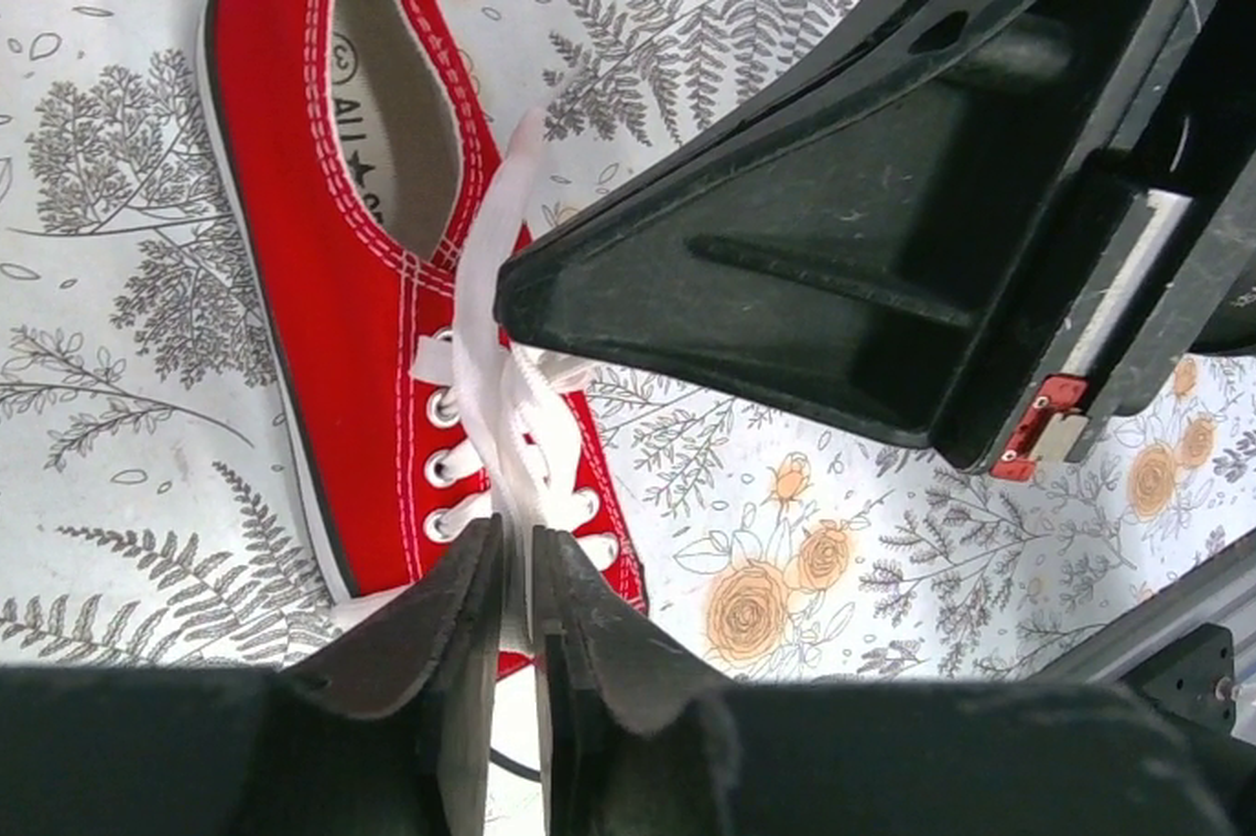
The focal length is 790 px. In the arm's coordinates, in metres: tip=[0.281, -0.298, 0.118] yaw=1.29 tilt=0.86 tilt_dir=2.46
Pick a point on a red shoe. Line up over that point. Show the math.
Red shoe: pixel (357, 247)
Where the gripper would land: (514, 546)
Gap right in the image: about -0.019 m
Gap up in the image: about 0.060 m
Image right, in the arm's axes = (cos(yaw), sin(yaw)) = (cos(1.29), sin(1.29)) = (0.277, 0.961)
Image up, in the arm's axes = (-sin(yaw), cos(yaw)) = (-0.961, 0.277)
Move = gap right * image right + gap up * image up = -0.019 * (0.277, 0.961) + 0.060 * (-0.961, 0.277) = (-0.063, -0.002) m
New position = tip + move = (0.281, -0.298) + (-0.063, -0.002) = (0.218, -0.300) m
Length of the move = sqrt((-0.063)^2 + (-0.002)^2) = 0.063 m
Lined up before moving (within 0.02 m)? 0.063 >= 0.02, so no
